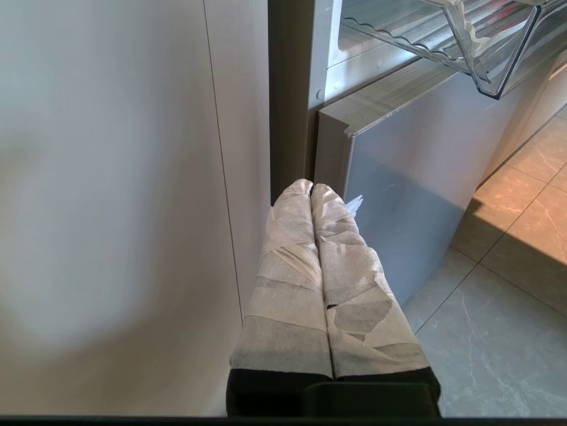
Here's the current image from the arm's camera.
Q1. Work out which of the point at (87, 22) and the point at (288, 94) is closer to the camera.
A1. the point at (87, 22)

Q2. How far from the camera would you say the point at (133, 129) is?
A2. 30.6 centimeters

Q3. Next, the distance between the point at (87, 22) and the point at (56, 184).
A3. 11.6 centimeters

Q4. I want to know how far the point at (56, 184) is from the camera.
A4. 28.5 centimeters

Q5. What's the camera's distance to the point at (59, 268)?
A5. 32.4 centimeters

